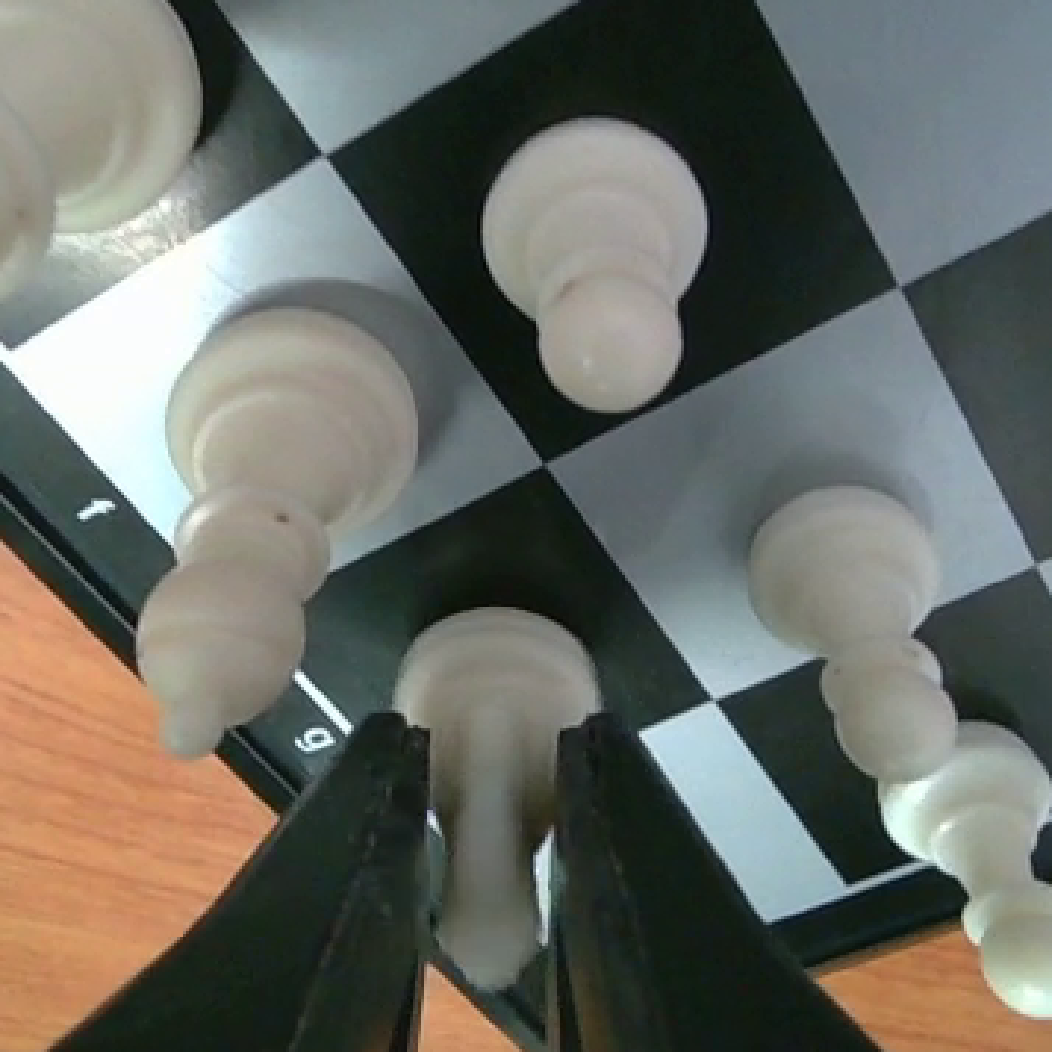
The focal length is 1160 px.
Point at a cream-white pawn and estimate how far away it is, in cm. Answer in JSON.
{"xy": [499, 679], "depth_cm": 9.7}
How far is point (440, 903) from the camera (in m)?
0.087
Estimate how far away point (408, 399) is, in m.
0.090
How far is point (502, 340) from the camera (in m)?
0.091
